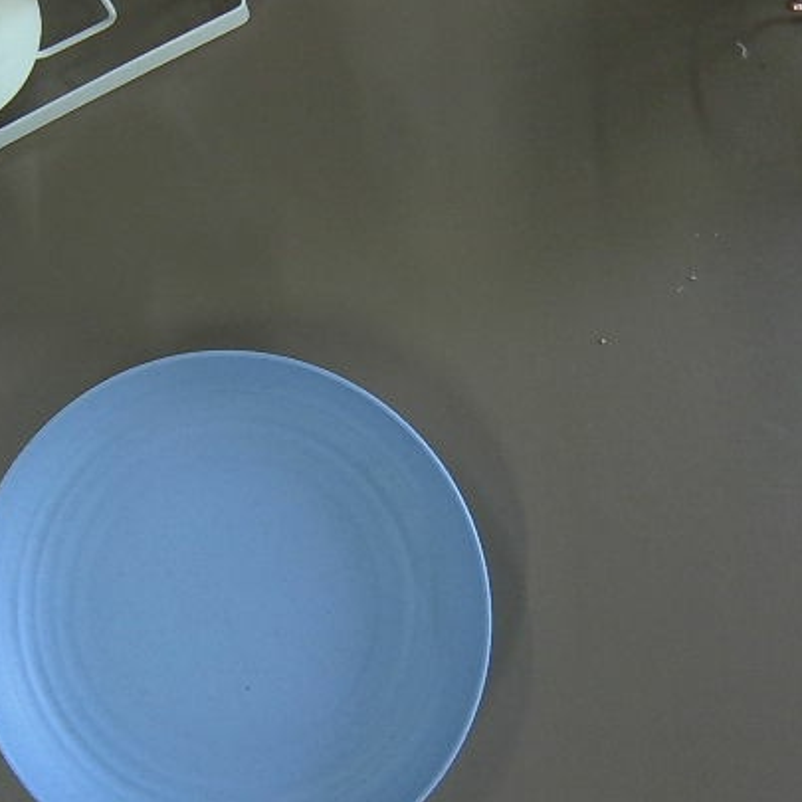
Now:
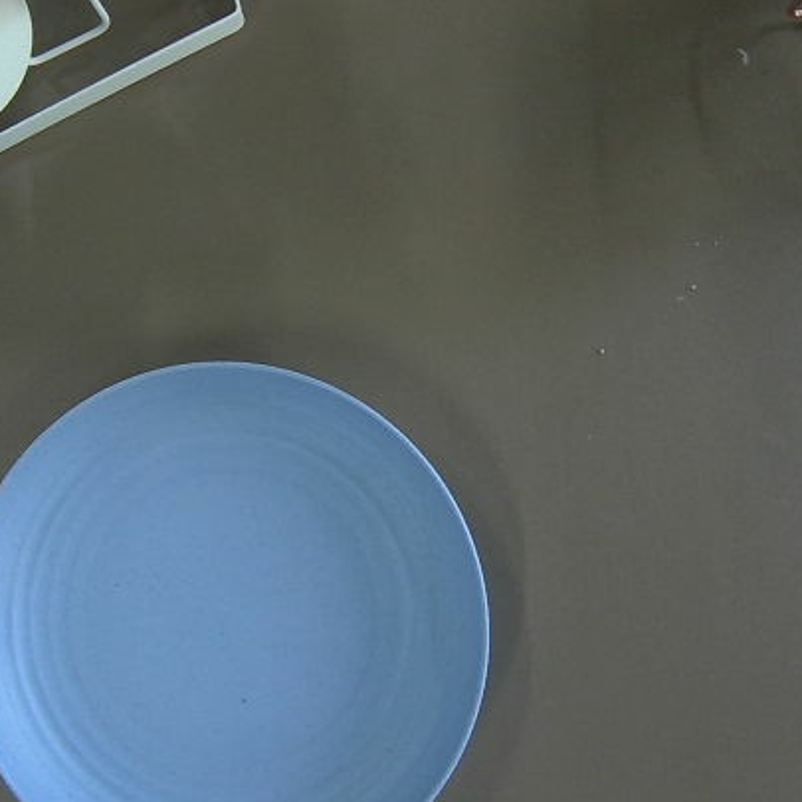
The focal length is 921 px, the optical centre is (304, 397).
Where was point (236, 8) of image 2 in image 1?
[241, 3]
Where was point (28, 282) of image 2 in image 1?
[34, 272]
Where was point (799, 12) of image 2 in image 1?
[797, 6]
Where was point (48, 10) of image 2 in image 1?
[57, 2]
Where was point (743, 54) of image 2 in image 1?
[742, 48]
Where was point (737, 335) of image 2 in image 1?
[737, 325]
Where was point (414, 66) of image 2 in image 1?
[417, 59]
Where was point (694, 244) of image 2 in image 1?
[694, 235]
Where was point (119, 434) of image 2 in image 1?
[125, 423]
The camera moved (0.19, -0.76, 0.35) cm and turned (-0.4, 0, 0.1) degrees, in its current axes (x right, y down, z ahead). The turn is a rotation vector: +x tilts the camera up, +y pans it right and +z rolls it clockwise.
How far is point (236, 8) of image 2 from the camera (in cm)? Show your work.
Same point in image 1: (241, 3)
Lens distortion: small
Without the rotation = (241, 3) rotated by (0.4, 0, -0.1) degrees = (240, -5)
Shift in y = -5 - 8 = -13 px
Pixels from centre = -5 - 397 = -402 px
Depth = (focal length * move down - pixels from centre * move ahead) / shift = (921 * (-0.76) - (-402) * 0.35) / (-13) = (-699.96 - (-140.7)) / (-13) = -559.26 / (-13) = 43.0 cm
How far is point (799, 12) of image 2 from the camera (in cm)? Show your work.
Same point in image 1: (797, 6)
Lens distortion: small
Without the rotation = (797, 6) rotated by (0.4, 0, -0.1) degrees = (798, -2)
Shift in y = -2 - 12 = -14 px
Pixels from centre = -2 - 397 = -399 px
Depth = (focal length * move down - pixels from centre * move ahead) / shift = (921 * (-0.76) - (-399) * 0.35) / (-14) = (-699.96 - (-139.65)) / (-14) = -560.31 / (-14) = 40.0 cm
